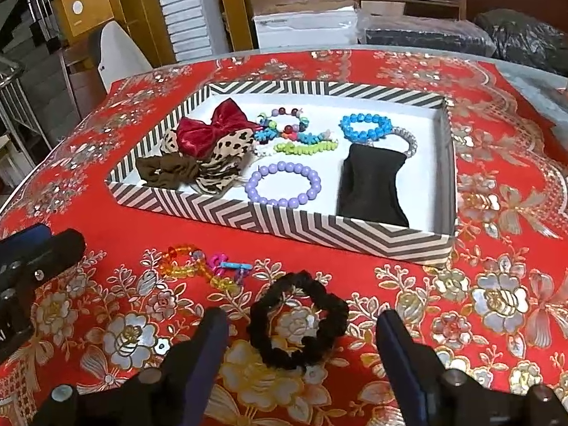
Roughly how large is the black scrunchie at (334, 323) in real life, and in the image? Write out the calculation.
Actual span ≈ 6.3 cm
Opposite edges: (263, 360), (325, 288)
Span in pixels = √((325 − 263)² + (360 − 288)²) = 95 px
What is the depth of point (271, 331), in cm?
20.2
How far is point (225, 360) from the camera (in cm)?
19.0
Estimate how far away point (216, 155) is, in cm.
29.9
